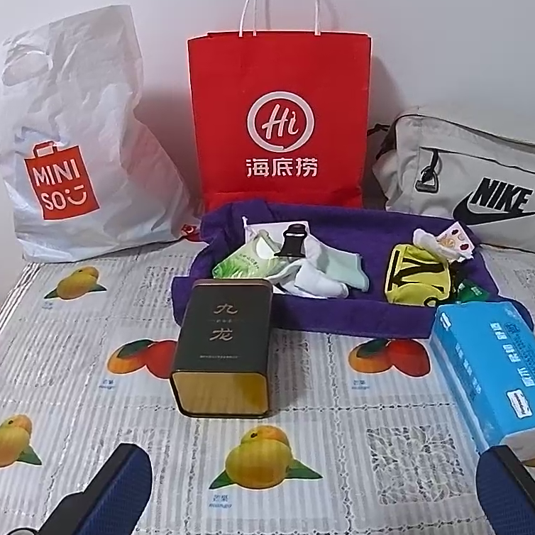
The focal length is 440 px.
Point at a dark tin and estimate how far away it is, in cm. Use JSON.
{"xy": [225, 348], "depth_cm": 35.0}
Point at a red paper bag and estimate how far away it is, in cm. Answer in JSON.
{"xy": [279, 120], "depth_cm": 51.1}
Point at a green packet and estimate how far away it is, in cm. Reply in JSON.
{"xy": [243, 262], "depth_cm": 47.2}
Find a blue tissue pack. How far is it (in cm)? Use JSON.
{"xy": [506, 376], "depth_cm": 34.4}
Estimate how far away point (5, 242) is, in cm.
66.5
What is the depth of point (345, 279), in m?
0.490
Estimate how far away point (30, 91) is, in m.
0.349
